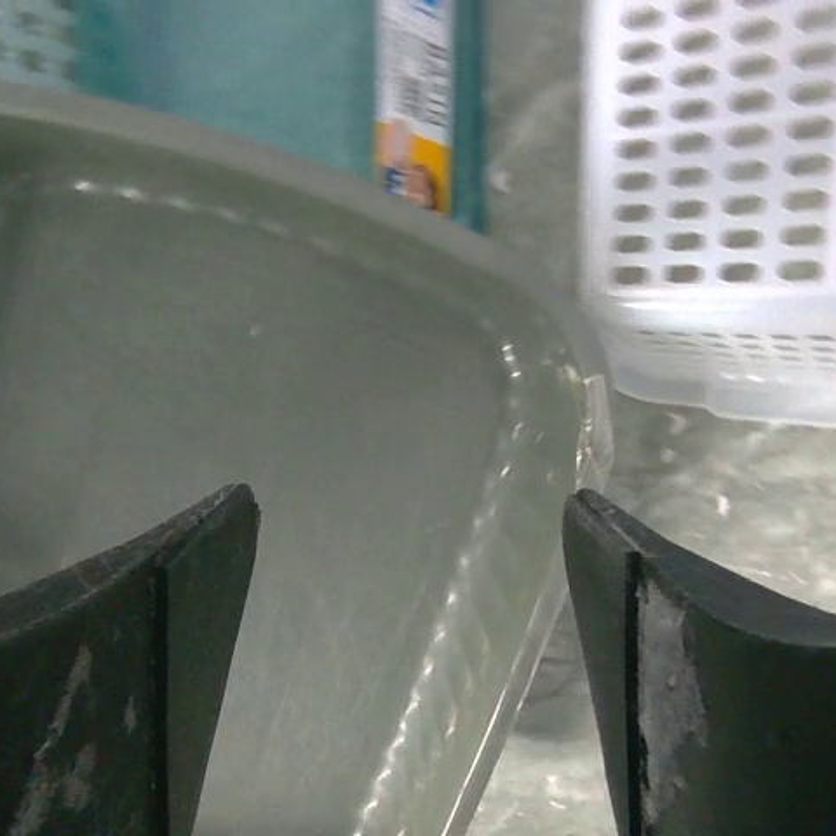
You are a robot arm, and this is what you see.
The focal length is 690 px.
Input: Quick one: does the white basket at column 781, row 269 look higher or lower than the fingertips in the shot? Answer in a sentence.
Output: In the shot, the white basket at column 781, row 269 appears higher than the fingertips.
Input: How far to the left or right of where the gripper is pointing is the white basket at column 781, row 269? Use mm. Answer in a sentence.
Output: Taken left-right from the claw, the white basket at column 781, row 269 is located 103 millimetres right.
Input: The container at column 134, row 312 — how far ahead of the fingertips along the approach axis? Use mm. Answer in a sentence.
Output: Along the gripper's pointing direction, the container at column 134, row 312 lies ahead of the fingertips by 109 millimetres.
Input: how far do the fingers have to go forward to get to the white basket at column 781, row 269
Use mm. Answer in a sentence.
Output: To be level with the white basket at column 781, row 269, the gripper must still advance 77 millimetres.
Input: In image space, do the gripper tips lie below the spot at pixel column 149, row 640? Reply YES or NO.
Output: NO.
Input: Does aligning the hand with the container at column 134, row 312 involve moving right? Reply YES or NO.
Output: NO
